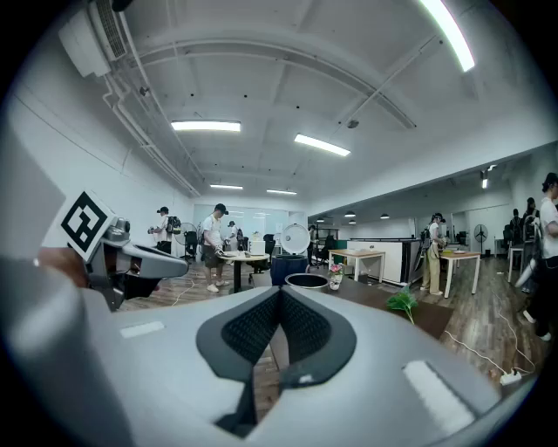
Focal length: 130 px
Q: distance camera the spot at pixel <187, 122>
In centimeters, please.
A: About 151 centimeters.
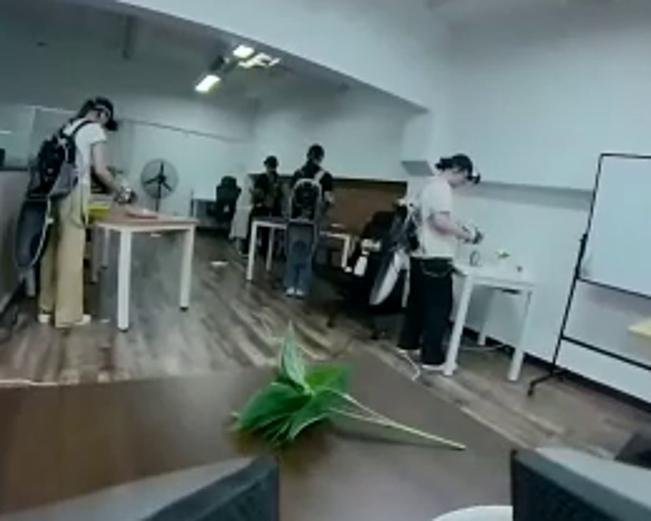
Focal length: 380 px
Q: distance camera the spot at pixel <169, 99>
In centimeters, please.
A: About 557 centimeters.
